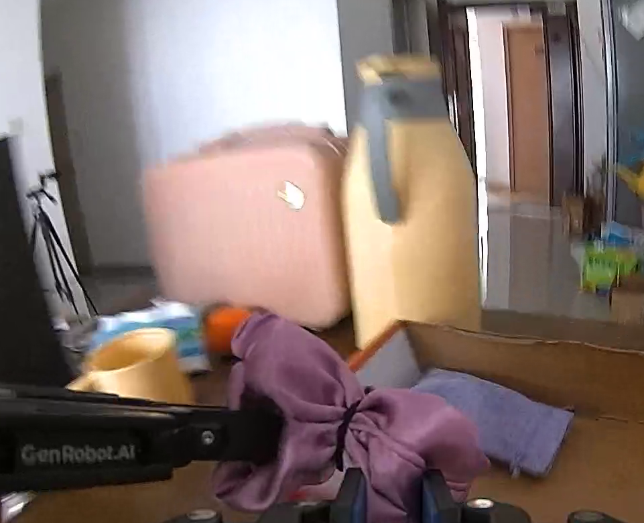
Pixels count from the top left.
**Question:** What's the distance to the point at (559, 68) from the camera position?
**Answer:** 402.2cm

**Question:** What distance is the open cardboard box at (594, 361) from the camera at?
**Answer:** 36.6cm

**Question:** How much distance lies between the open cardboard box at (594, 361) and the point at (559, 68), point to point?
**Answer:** 455.1cm

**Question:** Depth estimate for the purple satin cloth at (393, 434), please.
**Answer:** 13.6cm

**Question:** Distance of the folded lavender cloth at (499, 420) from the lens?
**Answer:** 35.1cm

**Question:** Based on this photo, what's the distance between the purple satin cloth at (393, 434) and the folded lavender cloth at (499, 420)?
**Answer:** 25.5cm

